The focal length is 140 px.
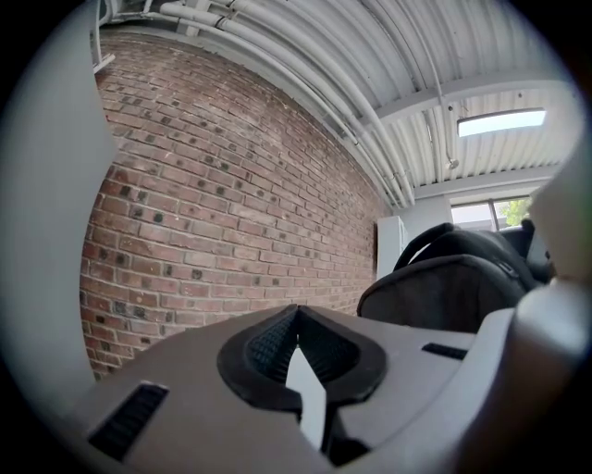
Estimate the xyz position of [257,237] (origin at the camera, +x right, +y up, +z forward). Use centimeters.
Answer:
(-17.5, -0.3, 63.9)

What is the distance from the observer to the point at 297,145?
0.864m

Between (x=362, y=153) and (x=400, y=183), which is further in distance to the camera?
(x=400, y=183)

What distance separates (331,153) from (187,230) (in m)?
1.258

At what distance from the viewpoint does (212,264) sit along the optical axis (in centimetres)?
50.1

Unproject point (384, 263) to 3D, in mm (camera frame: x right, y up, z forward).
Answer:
(1019, -303, 1420)

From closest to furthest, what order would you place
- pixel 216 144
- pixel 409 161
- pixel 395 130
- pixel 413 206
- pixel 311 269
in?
pixel 216 144, pixel 311 269, pixel 395 130, pixel 409 161, pixel 413 206

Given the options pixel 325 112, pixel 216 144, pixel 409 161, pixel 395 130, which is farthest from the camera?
pixel 409 161

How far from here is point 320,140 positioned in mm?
1059

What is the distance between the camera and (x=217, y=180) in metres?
0.532

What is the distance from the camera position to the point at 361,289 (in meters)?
1.306

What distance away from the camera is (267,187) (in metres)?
0.694

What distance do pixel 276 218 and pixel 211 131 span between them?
53.6 cm

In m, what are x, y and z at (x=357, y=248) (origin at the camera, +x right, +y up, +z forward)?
(0.606, -0.114, 1.283)

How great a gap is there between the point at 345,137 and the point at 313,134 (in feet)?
1.874

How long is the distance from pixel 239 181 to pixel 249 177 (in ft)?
0.200

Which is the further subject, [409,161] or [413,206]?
[413,206]

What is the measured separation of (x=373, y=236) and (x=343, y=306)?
3.201ft

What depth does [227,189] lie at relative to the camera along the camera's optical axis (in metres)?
0.559

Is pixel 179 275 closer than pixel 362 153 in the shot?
Yes

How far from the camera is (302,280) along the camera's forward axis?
31.44 inches

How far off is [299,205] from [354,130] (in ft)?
3.416

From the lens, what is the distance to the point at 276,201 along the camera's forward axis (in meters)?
0.722
